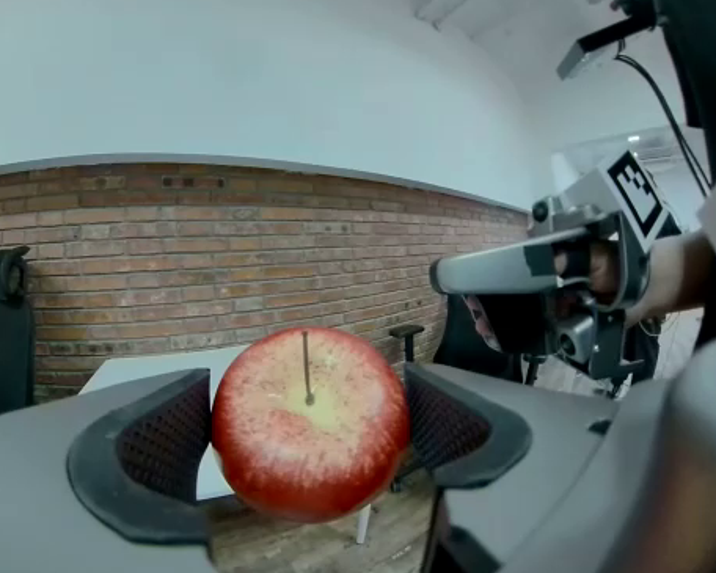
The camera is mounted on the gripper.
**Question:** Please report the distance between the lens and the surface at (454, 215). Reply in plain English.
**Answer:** 153.4 cm.

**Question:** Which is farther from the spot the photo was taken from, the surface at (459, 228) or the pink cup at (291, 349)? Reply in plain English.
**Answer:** I'd need a view that shows the pink cup, and this one doesn't.

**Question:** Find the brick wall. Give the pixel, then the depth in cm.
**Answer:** (204, 240), 69.3 cm

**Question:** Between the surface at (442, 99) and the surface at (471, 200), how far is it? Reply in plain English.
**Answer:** They're about 74.9 cm apart.

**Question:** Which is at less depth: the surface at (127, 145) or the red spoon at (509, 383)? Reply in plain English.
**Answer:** This photo doesn't show any red spoon.

